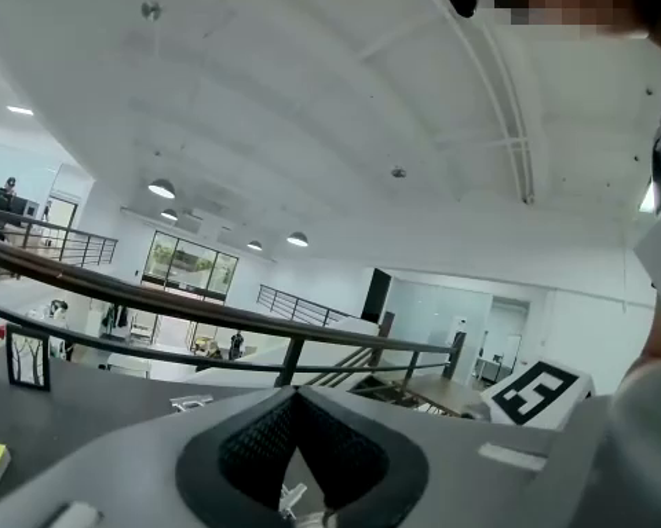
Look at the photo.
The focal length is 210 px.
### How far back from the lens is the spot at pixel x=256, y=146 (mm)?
3713 millimetres.

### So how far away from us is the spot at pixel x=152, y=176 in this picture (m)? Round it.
4.95 metres.

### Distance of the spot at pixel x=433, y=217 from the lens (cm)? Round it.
412 centimetres.

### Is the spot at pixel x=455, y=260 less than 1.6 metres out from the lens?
No.

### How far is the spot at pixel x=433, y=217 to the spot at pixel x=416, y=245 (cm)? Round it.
65 centimetres.

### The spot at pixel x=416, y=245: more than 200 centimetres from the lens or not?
Yes.

